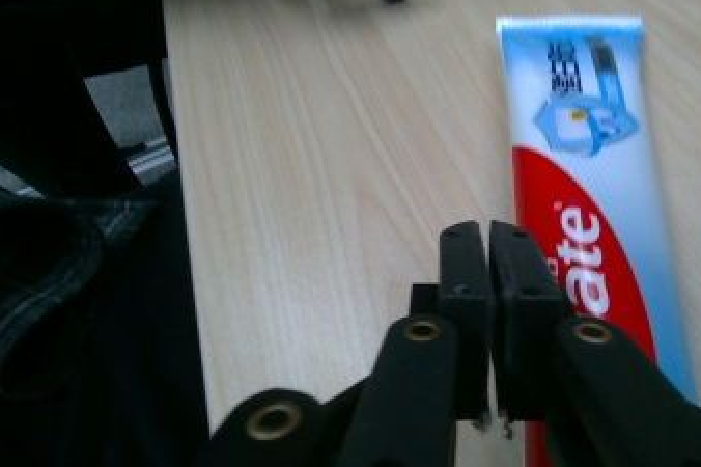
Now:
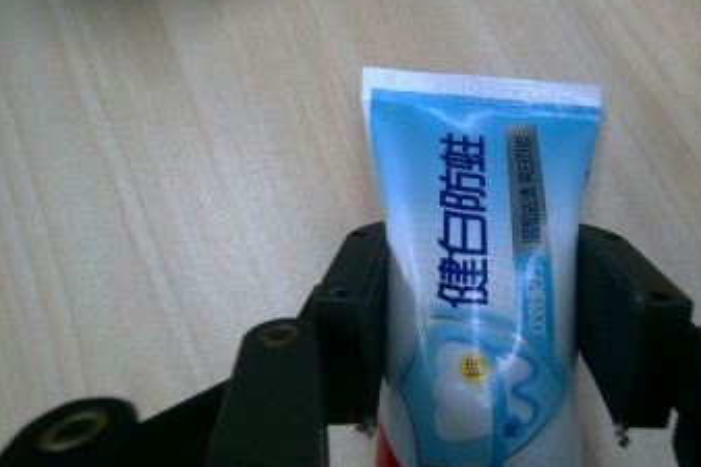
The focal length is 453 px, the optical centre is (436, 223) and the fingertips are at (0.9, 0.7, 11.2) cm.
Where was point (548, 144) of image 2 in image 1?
[612, 37]
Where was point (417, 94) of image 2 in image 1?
[531, 27]
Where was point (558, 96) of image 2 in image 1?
[614, 22]
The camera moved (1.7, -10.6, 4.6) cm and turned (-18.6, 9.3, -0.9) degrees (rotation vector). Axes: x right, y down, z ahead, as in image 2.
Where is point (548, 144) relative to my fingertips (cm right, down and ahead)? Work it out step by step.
Same point in image 1: (612, 37)
Lens distortion: small
With the camera's turn undone = (612, 37) rotated by (18.6, -9.3, 0.9) degrees = (563, -149)
Parallax in y = -149 - 144 = -293 px
Pixels from centre = -149 - 223 = -372 px
Depth = (focal length × move down - pixels from centre × move ahead) / parallax = (453 × (-10.6) - (-372) × 4.6) / (-293) = (-4801.8 - (-1711.2)) / (-293) = -3090.6 / (-293) = 10.5 cm
Right of the camera = (x - centre x) × depth / focal length = (548 - 436) × 10.5 / 453 = 2.6 cm
Down from the camera = (y - centre y) × depth / focal length = (144 - 223) × 10.5 / 453 = -1.8 cm
From the fingertips = (right, down, depth) - fingertips = (2.6, -1.8, 10.5) - (0.9, 0.7, 11.2) = (1.7, -2.5, -0.7) cm
Between the fingers? no
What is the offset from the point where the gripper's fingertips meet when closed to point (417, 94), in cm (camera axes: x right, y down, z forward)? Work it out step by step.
Same point in image 1: (531, 27)
Lens distortion: small
With the camera's turn undone = (531, 27) rotated by (18.6, -9.3, 0.9) degrees = (473, -175)
Parallax in y = -175 - 94 = -269 px
Pixels from centre = -175 - 223 = -398 px
Depth = (focal length × move down - pixels from centre × move ahead) / parallax = (453 × (-10.6) - (-398) × 4.6) / (-269) = (-4801.8 - (-1830.8)) / (-269) = -2971 / (-269) = 11.0 cm
Right of the camera = (x - centre x) × depth / focal length = (417 - 436) × 11.0 / 453 = -0.5 cm
Down from the camera = (y - centre y) × depth / focal length = (94 - 223) × 11.0 / 453 = -3.1 cm
From the fingertips = (right, down, depth) - fingertips = (-0.5, -3.1, 11.0) - (0.9, 0.7, 11.2) = (-1.4, -3.8, -0.2) cm
Between the fingers? no
